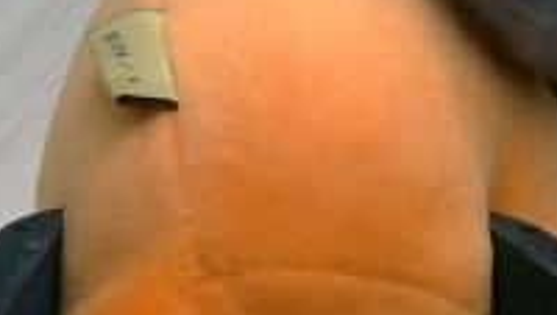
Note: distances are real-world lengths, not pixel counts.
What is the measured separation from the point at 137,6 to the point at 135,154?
21mm

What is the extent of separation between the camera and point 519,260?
8.2 cm

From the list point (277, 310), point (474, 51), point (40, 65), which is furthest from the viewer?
point (40, 65)

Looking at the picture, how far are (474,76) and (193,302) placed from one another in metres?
0.051

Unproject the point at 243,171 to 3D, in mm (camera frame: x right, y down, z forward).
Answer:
(-4, 2, 73)

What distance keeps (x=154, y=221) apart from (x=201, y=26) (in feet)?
0.085

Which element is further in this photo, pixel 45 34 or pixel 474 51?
pixel 45 34

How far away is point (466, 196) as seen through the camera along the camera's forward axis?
0.081m

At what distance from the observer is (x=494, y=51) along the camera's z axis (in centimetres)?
9.7

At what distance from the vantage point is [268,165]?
7.3cm

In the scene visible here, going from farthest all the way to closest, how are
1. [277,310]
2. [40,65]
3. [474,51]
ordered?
[40,65] > [474,51] > [277,310]

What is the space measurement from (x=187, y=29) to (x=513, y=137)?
52mm

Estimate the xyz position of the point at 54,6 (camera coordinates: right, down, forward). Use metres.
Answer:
(-0.104, -0.070, 0.278)

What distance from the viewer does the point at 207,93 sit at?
0.246ft

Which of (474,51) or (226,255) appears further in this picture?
(474,51)

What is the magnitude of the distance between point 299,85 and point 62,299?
0.140 feet

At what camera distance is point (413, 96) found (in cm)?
7.9

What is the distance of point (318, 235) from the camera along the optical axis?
0.236 ft

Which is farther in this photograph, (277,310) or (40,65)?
(40,65)

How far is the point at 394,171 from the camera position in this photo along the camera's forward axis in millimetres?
75

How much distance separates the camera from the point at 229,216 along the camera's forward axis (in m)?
0.071

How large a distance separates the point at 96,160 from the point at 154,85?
0.51 inches

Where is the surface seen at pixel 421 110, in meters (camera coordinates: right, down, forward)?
(0.018, -0.006, 0.079)
